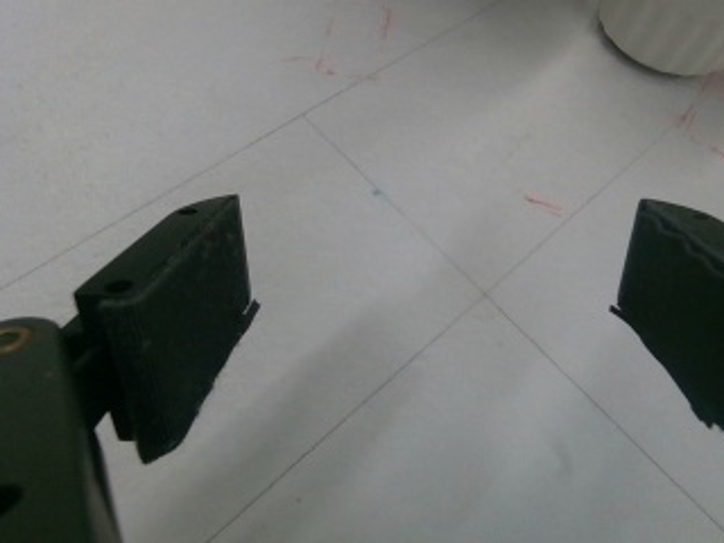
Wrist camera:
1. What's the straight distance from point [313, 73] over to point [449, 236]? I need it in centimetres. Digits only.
8
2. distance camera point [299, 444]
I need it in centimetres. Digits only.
13
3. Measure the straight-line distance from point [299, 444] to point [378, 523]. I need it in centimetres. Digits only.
3
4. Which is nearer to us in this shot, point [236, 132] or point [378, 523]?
point [378, 523]
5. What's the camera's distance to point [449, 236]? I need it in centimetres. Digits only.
16
